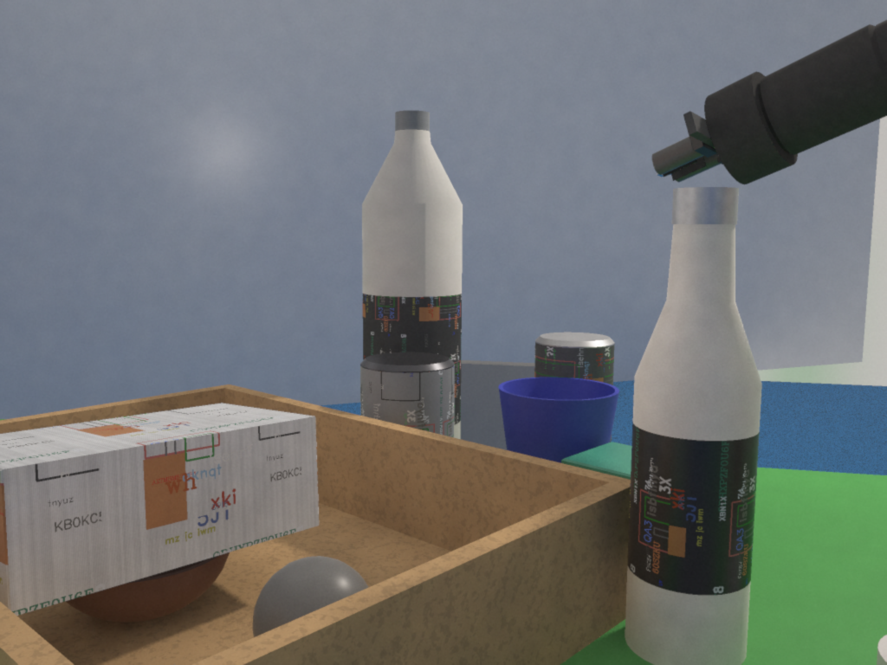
[INFO] the box at pixel <147, 496> distance from viewpoint: 0.38 metres
[INFO] measured depth of the spot at <54, 530>: 0.35 metres
[INFO] the bottle at pixel <695, 452> z-depth: 0.37 metres
[INFO] the spot at <663, 645> distance from viewpoint: 0.39 metres
[INFO] distance from the bottle at pixel <695, 452> to the box at pixel <147, 496>: 0.26 metres
[INFO] the spot at <488, 254> depth from viewpoint: 4.26 metres
[INFO] depth to the spot at <764, 55>: 4.82 metres
[INFO] the spot at <663, 645>–the spot at <488, 254> distance: 3.92 metres
